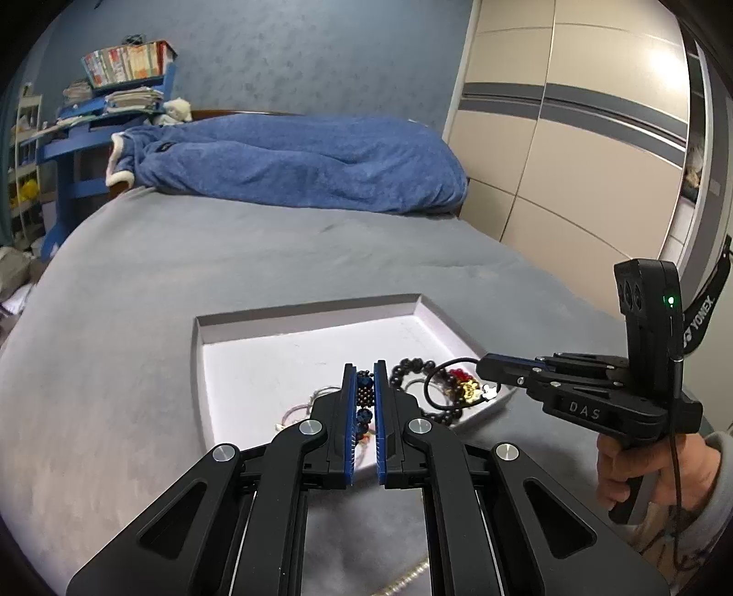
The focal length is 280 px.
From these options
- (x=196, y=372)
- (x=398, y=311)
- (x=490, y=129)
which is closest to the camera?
(x=196, y=372)

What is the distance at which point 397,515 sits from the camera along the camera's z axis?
6.40 inches

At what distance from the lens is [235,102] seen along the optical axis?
3.963ft

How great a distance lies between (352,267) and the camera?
0.51 metres

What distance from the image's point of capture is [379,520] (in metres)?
0.16

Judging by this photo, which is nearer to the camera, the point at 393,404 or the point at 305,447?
the point at 305,447

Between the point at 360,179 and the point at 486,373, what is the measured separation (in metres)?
0.93

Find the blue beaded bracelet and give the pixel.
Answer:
[363, 397]

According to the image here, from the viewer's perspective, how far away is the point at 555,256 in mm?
1210

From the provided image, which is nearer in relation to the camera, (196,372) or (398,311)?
(196,372)

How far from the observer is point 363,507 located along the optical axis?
0.542 ft

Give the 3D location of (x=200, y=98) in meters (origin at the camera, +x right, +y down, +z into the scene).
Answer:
(-0.961, -1.182, 1.091)

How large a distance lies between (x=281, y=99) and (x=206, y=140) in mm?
726

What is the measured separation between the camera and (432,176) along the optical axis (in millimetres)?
977

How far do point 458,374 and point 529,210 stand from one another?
4.674 feet

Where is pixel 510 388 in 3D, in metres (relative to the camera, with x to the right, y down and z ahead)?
(0.157, 0.093, 0.270)

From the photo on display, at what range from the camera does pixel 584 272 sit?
105.6 cm

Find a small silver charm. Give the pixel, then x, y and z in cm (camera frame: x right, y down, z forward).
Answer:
(488, 391), at (13.4, 9.7, 28.1)
